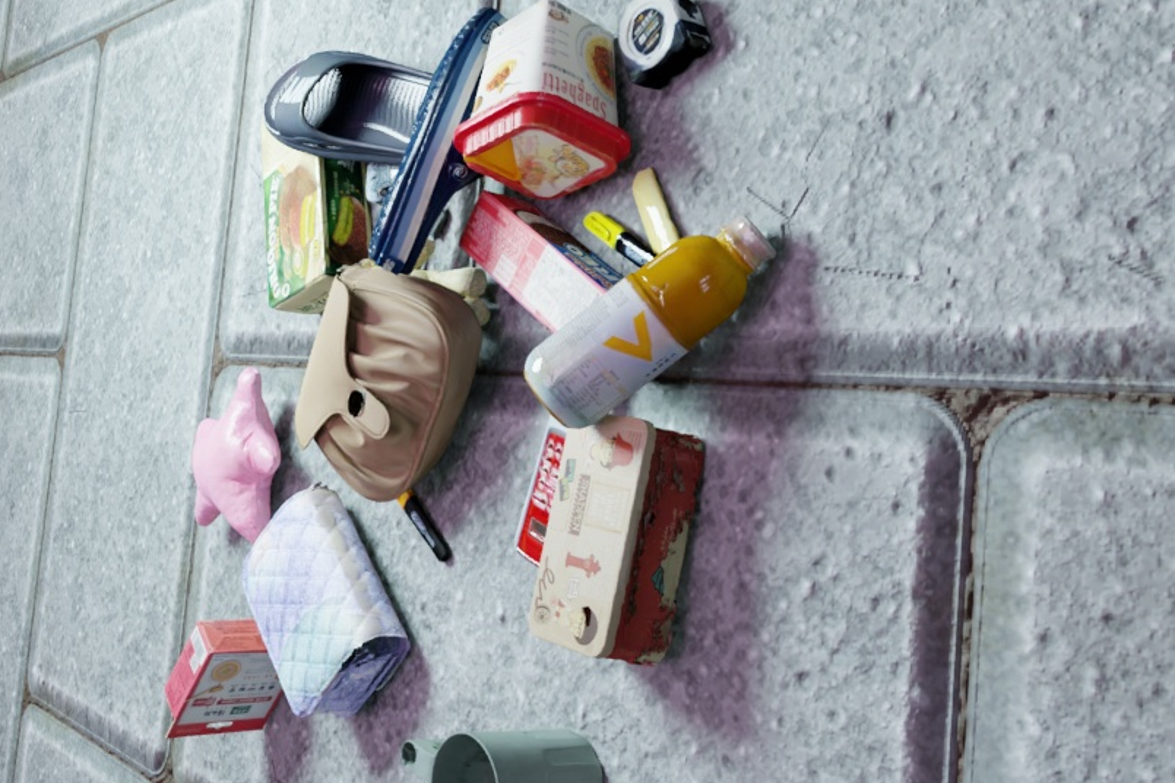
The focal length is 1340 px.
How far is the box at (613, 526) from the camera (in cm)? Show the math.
Edges: (627, 416), (584, 654)
True size: about 17.4 cm
Apparent size = sqrt((627 - 584)^2 + (654 - 416)^2) = 242 px
Depth = focal length * true size / apparent size = 1340 * 17.4 / 242 = 96.3 cm
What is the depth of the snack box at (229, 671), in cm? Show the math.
Edges: (221, 619), (221, 733)
True size: about 11.5 cm
Apparent size = 733 - 619 = 114 px
Depth = focal length * true size / apparent size = 1340 * 11.5 / 114 = 135.2 cm
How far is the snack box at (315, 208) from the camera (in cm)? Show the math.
Edges: (264, 125), (274, 308)
True size: about 19.1 cm
Apparent size = sqrt((274 - 264)^2 + (308 - 125)^2) = 183 px
Depth = focal length * true size / apparent size = 1340 * 19.1 / 183 = 139.9 cm
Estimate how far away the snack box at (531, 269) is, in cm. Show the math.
Edges: (479, 196), (604, 293)
True size: about 12.7 cm
Apparent size = sqrt((604 - 479)^2 + (293 - 196)^2) = 158 px
Depth = focal length * true size / apparent size = 1340 * 12.7 / 158 = 107.7 cm
